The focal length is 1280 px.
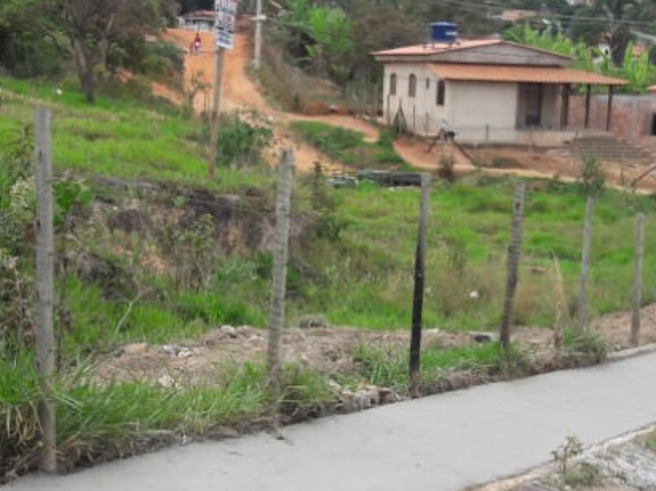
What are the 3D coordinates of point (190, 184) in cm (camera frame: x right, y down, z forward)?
(-170, -76, 1614)

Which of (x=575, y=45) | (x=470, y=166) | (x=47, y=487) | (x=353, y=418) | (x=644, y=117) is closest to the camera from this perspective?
(x=47, y=487)

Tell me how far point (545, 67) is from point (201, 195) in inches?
1501

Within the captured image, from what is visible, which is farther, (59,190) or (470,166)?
(470,166)

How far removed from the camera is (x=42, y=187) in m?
7.00

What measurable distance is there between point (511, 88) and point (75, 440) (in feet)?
146

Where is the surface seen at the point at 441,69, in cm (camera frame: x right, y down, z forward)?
(435, -673, 4920)

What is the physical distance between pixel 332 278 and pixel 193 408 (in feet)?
26.0

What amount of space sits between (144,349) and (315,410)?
2.19 m

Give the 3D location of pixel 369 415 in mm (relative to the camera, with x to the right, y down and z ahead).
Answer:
(308, 1256, 9429)

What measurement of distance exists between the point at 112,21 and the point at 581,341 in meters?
26.0

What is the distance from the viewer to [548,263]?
21.3 meters

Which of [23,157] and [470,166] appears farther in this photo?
[470,166]

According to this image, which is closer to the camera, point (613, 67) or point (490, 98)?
point (490, 98)

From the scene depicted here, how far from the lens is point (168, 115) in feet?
107

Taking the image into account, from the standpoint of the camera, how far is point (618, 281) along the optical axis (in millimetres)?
20305

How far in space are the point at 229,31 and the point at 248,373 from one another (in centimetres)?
777

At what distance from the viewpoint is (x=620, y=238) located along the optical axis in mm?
26643

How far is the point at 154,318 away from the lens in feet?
39.6

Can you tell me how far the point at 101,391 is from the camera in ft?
24.5

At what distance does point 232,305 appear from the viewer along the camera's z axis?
13292 millimetres

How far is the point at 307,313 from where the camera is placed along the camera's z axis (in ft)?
47.1

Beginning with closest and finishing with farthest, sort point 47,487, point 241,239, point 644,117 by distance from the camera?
point 47,487 → point 241,239 → point 644,117
